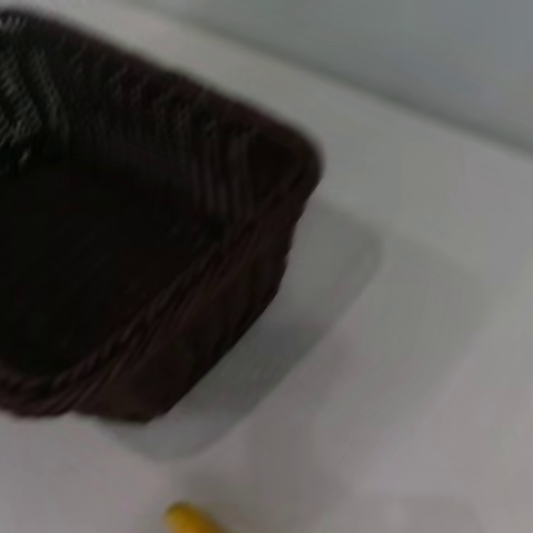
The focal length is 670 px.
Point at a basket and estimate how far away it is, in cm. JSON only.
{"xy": [120, 221], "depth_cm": 44.1}
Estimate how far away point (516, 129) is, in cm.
49.7
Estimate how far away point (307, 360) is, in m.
0.39
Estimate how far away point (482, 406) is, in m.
0.37
